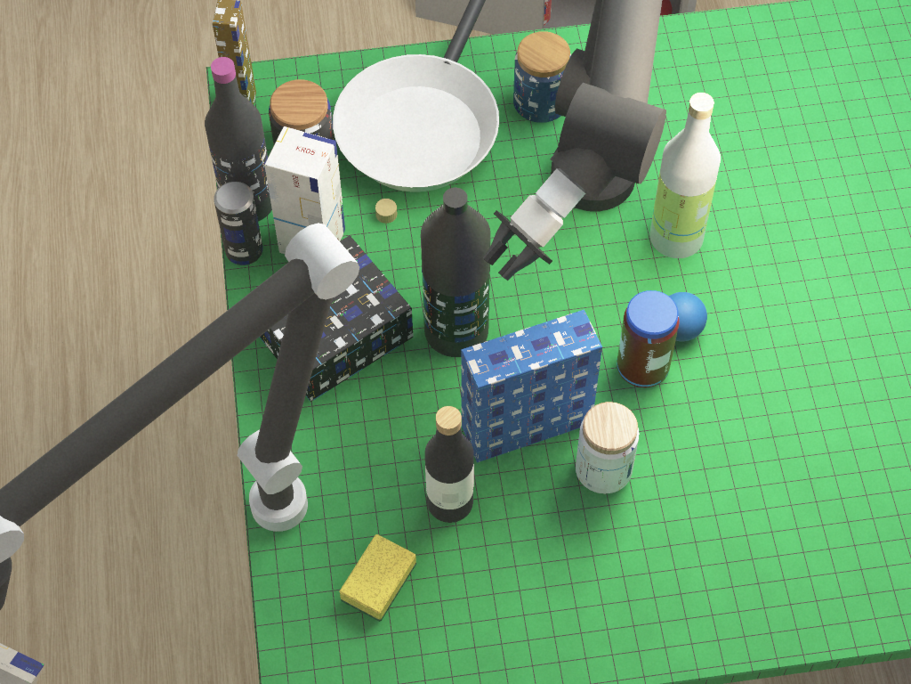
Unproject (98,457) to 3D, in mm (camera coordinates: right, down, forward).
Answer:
(-369, 119, 1781)

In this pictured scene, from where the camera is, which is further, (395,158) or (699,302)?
(395,158)

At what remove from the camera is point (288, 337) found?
191.6 cm

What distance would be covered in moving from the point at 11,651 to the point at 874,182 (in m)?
1.35

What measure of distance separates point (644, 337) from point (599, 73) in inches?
14.33

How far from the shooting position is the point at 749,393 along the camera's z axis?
230.2cm

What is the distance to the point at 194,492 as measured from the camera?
127.26 inches

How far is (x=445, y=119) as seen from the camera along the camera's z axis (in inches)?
99.69

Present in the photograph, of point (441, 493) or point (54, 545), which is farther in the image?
point (54, 545)

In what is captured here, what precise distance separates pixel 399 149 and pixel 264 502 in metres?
0.61

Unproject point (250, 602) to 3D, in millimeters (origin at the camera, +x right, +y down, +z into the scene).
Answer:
(-372, 472, 3121)

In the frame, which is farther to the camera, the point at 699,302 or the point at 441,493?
the point at 699,302

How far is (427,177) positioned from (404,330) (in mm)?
276

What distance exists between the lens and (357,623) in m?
2.14

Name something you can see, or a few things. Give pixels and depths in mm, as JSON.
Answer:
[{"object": "bottle", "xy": [455, 275], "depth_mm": 2156}, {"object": "can", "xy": [238, 223], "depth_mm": 2316}]

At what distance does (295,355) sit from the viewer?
1.93 m

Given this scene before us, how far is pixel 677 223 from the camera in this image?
2.34 metres

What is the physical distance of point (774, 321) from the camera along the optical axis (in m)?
2.36
